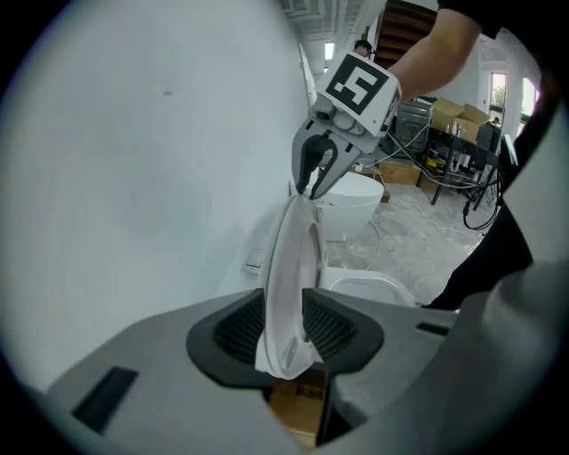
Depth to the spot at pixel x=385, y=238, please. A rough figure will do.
About 100cm from the camera.

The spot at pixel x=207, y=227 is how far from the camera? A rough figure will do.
Its depth is about 30cm.

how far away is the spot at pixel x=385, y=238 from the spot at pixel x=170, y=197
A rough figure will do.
About 135cm apart.

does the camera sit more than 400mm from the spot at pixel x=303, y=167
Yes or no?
no

